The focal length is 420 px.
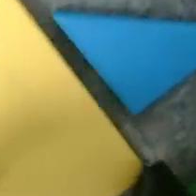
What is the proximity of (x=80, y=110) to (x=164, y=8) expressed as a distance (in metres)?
0.036

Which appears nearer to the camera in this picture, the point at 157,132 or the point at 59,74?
the point at 59,74

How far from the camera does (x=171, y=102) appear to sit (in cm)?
12.6

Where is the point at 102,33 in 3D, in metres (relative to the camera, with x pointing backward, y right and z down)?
(-0.108, 0.001, -0.016)

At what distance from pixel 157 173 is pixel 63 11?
0.050 metres

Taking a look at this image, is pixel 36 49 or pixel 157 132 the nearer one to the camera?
pixel 36 49

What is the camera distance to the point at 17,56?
0.343 ft

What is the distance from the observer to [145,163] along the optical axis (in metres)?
0.131

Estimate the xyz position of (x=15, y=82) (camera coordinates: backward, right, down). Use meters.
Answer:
(-0.106, -0.021, -0.004)

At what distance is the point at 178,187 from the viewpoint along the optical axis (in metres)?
0.112

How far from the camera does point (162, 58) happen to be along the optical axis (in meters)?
0.113

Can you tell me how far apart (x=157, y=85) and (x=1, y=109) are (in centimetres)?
4.1

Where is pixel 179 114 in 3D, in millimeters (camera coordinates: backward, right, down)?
(-128, 23, 5)

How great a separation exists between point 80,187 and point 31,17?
48 millimetres

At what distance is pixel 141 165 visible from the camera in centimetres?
12.1

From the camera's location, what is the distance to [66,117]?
11.1 cm

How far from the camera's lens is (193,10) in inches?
4.69

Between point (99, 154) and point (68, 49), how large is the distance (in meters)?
0.030

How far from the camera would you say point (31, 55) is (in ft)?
0.345
